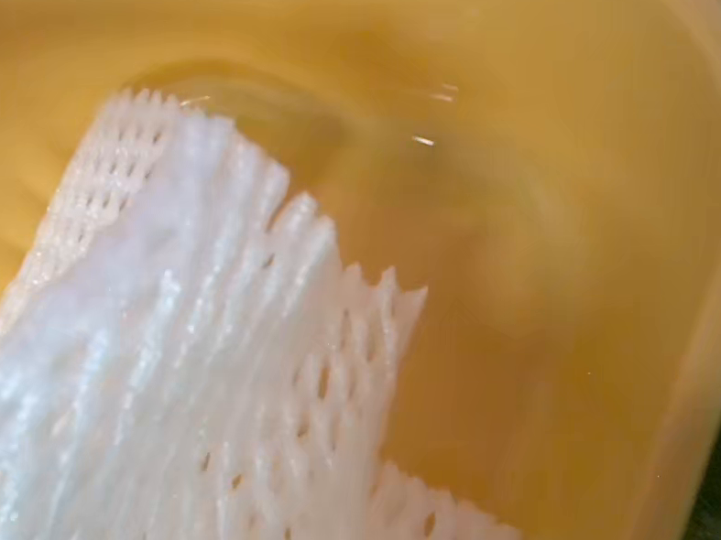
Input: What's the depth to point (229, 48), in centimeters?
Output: 15.7
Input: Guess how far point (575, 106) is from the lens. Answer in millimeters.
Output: 134
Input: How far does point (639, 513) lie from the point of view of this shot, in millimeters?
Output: 88
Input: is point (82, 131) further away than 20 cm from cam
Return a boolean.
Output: False
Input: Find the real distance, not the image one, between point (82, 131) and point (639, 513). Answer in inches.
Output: 5.8
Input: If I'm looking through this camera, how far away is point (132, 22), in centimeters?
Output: 15.0
